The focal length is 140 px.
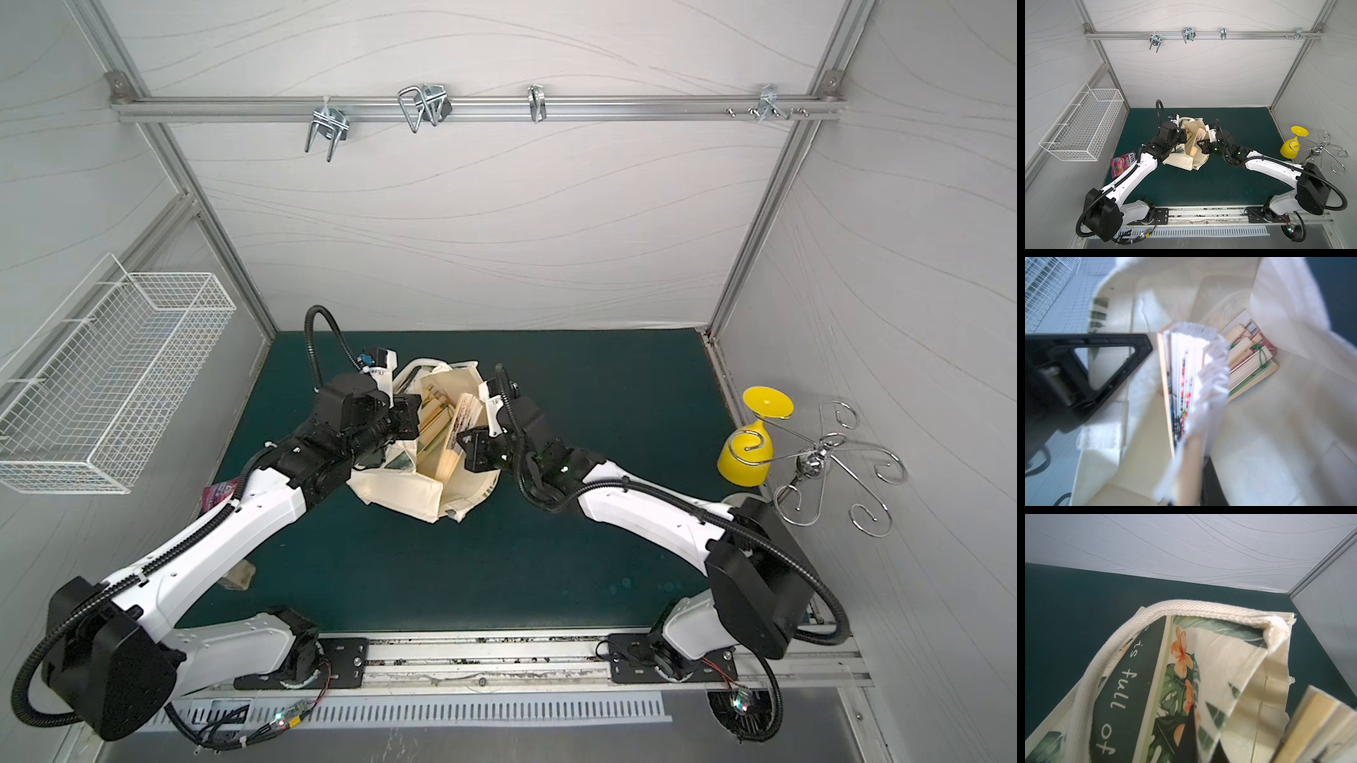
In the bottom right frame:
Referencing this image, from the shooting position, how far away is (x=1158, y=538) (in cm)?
38.3

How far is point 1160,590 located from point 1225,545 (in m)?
0.246

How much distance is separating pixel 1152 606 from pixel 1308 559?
2.282 ft

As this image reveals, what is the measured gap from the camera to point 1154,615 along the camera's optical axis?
0.123m

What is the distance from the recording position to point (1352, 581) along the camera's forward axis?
0.483 m

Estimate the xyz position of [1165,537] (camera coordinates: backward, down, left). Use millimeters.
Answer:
(-383, -263, 70)

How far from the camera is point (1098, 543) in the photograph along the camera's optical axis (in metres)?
0.374

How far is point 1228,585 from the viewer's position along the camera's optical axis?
56.7cm

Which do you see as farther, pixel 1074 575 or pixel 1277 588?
pixel 1277 588

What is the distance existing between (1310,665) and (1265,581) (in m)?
0.358

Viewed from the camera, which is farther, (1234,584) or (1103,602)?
(1234,584)

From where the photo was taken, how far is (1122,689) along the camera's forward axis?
0.384 ft

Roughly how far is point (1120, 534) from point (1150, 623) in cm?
36.5

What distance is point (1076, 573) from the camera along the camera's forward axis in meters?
0.404

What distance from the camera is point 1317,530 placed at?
0.430 m

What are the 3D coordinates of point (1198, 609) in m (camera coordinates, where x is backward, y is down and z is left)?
(-0.103, -0.021, -0.006)

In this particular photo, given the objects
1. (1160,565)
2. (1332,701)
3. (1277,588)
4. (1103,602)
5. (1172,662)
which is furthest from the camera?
(1277,588)

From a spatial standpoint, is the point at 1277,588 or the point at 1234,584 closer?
the point at 1234,584

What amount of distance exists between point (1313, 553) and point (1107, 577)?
0.743 meters

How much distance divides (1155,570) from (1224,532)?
9.34 inches

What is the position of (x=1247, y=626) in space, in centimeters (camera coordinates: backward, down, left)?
(-8.4, -0.7, -3.5)

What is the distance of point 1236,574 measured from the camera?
0.528 m

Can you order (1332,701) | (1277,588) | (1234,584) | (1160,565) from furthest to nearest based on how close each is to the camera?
(1277,588) > (1234,584) > (1160,565) > (1332,701)
